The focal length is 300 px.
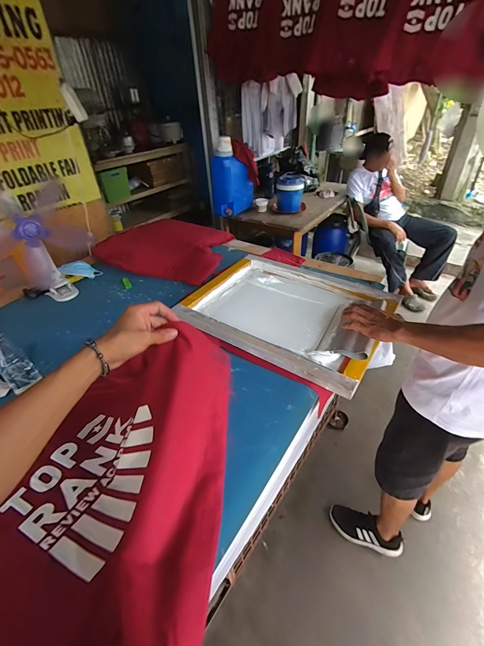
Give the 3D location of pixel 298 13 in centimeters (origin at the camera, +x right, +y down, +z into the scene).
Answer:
(27.8, -151.8, 146.9)

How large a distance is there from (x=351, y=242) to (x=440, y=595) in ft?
7.40

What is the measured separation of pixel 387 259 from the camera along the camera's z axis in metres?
2.19

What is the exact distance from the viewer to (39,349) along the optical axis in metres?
0.94

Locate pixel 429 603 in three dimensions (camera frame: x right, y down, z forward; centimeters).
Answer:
(65.6, 98.1, 104.6)

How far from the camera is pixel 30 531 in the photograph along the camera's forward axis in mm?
485

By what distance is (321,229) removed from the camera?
2558mm

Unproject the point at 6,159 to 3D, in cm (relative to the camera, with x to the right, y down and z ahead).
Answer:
(-88.9, -61.5, 112.9)

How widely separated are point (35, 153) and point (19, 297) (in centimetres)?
59.1

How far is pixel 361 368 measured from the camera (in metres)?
0.75

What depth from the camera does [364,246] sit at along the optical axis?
247.8cm

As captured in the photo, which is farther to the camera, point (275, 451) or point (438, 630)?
point (438, 630)

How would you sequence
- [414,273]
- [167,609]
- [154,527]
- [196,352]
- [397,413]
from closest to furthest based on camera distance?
[167,609] → [154,527] → [196,352] → [397,413] → [414,273]

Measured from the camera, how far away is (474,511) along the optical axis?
1266 mm

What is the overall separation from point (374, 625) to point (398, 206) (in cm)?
243.0

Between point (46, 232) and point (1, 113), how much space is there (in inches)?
21.13

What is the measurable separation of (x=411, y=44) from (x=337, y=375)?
150.7 cm

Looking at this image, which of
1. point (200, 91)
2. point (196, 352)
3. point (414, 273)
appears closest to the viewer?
point (196, 352)

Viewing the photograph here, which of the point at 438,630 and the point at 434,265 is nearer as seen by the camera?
the point at 438,630

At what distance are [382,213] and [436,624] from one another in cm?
229.1

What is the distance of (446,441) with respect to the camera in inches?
31.03

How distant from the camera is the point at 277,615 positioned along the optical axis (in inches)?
40.89
